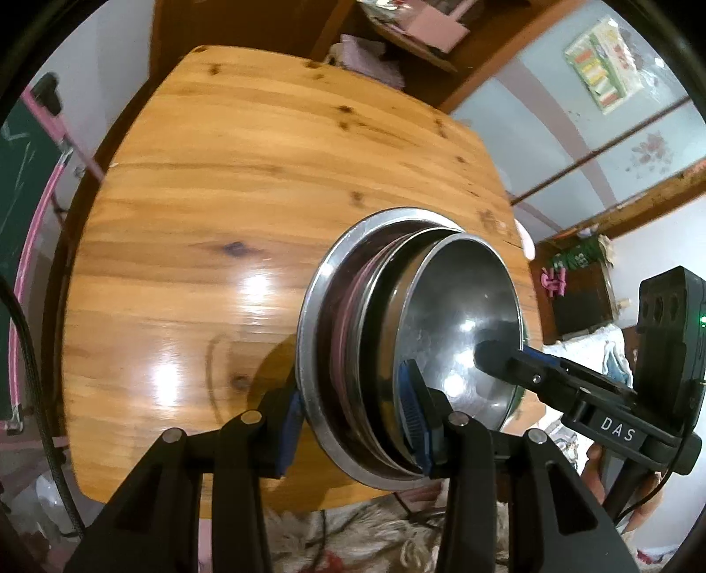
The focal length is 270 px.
The depth of the point at (460,368) is 14.9 cm.
The depth of the point at (283,99) is 29.5 cm.
The depth of the point at (574,242) is 185.7 cm.
